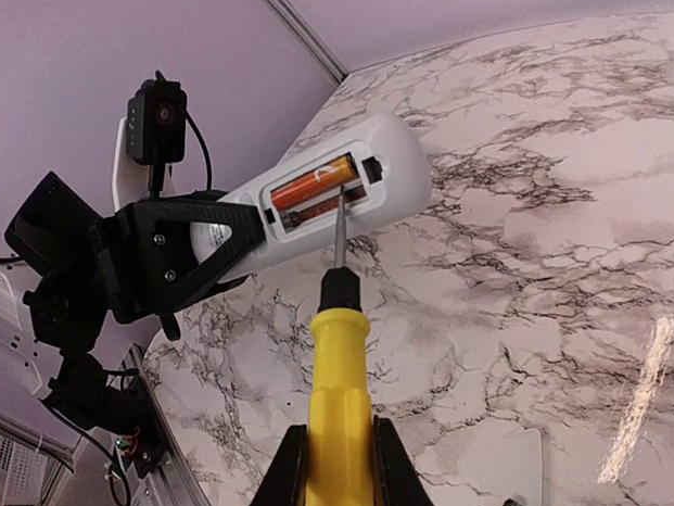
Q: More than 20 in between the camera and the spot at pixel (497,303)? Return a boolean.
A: false
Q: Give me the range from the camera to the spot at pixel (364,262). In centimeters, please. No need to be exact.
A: roughly 37 cm
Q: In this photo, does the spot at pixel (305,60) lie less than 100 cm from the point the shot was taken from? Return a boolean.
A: true
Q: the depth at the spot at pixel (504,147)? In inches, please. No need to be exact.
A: roughly 13 in
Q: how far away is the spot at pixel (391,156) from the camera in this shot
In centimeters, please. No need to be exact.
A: roughly 14 cm
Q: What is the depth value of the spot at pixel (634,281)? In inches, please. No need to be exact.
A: roughly 7 in
